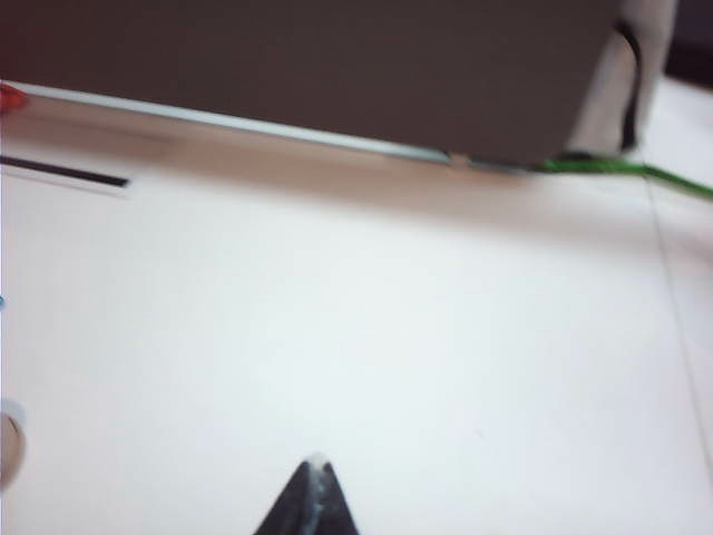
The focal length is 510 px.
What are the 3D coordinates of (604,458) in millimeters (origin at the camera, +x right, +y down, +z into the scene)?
(154, 123, 324)

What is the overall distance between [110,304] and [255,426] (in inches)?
6.47

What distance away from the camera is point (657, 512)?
0.988 ft

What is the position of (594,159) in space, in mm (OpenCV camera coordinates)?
(254, -116, 558)

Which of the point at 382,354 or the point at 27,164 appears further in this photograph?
the point at 27,164

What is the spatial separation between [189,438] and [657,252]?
424mm

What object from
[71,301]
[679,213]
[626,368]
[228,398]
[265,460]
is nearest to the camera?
[265,460]

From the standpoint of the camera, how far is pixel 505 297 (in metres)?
0.421

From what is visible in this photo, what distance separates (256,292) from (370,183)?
7.25 inches

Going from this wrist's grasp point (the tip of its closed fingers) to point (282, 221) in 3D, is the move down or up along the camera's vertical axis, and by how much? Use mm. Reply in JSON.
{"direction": "up", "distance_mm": 80}

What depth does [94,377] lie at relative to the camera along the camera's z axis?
35.5 centimetres

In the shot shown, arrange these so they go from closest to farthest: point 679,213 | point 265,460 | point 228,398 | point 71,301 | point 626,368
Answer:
point 265,460 → point 228,398 → point 626,368 → point 71,301 → point 679,213

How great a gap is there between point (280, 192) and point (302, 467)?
0.950ft

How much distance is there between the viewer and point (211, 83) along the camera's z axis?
1.795 feet

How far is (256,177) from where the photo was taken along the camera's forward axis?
53.1 cm

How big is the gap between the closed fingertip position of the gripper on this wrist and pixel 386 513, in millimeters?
229

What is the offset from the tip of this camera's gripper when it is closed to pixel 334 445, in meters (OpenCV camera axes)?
(-0.009, 0.078, 0.229)

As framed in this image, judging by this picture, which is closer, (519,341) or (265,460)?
(265,460)

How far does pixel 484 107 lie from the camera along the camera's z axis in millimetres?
488

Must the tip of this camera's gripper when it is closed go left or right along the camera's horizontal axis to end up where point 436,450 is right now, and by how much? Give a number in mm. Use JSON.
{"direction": "right", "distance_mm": 56}

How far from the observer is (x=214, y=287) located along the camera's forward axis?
0.419 meters

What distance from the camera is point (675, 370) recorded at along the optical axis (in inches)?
14.73

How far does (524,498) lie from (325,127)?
0.404 metres

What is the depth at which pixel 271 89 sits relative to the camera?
53.3cm

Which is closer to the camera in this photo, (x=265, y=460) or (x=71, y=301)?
(x=265, y=460)

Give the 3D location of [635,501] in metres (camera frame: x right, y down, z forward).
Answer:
(0.164, 0.141, 0.306)

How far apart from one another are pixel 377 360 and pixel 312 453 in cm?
8.2
